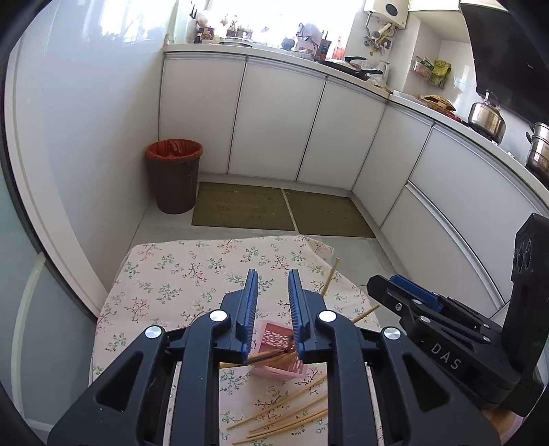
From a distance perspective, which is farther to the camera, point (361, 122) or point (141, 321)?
point (361, 122)

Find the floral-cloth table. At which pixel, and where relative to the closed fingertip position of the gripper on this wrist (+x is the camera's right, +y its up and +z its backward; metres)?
[178, 274], offset (-0.207, -0.075, -0.287)

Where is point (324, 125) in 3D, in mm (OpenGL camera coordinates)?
(266, 531, -1031)

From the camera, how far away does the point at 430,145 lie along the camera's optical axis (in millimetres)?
708

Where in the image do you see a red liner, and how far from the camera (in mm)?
(174,150), 911 mm

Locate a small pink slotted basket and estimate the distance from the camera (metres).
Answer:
(275,340), 0.290 metres

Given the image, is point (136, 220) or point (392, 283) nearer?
point (392, 283)

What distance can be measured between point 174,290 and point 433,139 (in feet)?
3.556

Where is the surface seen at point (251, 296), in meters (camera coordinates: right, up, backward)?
(-0.011, -0.035, -0.097)

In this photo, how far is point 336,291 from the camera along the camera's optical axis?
0.484 metres

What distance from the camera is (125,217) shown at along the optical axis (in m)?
0.672

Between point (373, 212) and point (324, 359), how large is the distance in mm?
1200

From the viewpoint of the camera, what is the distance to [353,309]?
1.458 feet

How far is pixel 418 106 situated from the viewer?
28.22 inches

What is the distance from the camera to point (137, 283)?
1.223 ft

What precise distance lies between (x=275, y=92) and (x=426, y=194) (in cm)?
84.7

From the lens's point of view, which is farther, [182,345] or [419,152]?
[419,152]

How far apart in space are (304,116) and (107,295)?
1.098 metres

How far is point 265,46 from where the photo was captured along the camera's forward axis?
1.112 meters

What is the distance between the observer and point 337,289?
0.487 meters
